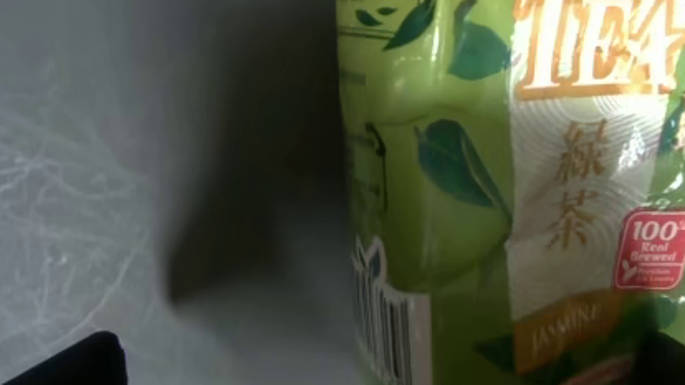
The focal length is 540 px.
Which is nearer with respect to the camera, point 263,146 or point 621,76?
point 621,76

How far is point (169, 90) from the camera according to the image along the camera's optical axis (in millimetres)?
95

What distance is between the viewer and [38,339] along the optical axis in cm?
11.1

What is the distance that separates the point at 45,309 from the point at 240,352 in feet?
0.128

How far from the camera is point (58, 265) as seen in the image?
10.6cm

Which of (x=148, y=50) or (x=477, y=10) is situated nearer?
(x=477, y=10)

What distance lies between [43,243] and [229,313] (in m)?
0.037

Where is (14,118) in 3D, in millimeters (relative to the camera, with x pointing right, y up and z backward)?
(-57, 13, -95)

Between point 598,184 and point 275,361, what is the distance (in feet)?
0.247

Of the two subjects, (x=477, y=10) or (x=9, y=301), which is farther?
(x=9, y=301)

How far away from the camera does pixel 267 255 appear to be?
10.7 centimetres

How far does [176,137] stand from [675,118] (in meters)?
0.079

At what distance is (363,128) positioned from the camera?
0.225 ft

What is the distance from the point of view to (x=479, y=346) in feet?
0.249

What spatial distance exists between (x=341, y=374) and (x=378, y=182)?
0.201 feet

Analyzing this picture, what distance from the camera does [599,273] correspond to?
7.4 centimetres

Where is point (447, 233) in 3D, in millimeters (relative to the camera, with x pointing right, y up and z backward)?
(14, -5, -70)

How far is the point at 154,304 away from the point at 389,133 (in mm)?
68

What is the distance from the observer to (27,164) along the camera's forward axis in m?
0.098

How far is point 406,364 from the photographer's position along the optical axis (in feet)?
0.259

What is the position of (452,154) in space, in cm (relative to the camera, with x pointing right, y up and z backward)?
(1.4, 0.5, -6.6)
